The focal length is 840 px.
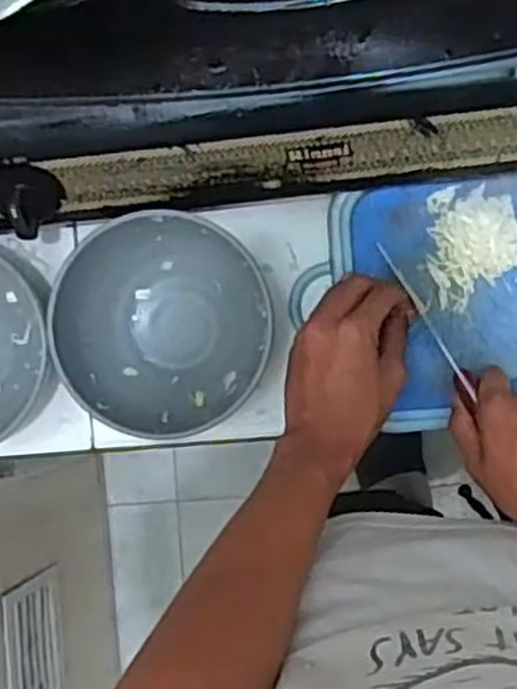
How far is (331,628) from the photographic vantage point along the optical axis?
17.56 inches

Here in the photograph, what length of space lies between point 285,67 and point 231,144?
0.214ft

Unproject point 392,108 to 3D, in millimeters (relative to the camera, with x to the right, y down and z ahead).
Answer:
(91, -159, 563)

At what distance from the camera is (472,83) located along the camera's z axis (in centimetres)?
55.3

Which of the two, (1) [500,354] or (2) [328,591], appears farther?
(1) [500,354]

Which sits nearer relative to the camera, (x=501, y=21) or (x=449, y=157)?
(x=501, y=21)

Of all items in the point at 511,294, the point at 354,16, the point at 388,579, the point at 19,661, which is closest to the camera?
the point at 388,579

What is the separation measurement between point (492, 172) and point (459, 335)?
12.6 cm

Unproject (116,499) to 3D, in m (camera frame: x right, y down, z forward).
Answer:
(-0.254, 0.279, 1.522)

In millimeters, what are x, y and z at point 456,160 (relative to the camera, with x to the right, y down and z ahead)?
(142, -132, 594)

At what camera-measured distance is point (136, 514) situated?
151.7 cm

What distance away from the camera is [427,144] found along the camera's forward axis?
585 mm

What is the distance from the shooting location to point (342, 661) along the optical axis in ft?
1.364

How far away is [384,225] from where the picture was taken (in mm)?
635

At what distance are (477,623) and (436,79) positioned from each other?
1.130ft

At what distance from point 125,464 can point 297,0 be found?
1.086 metres

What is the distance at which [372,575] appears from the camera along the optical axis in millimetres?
496

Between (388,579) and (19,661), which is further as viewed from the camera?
(19,661)

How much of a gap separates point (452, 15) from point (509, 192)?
14.1 centimetres

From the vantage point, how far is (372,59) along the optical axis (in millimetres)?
546

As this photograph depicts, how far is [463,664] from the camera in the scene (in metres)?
0.380

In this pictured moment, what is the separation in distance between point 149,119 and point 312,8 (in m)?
0.130

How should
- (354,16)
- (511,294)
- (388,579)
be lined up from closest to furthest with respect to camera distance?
1. (388,579)
2. (354,16)
3. (511,294)
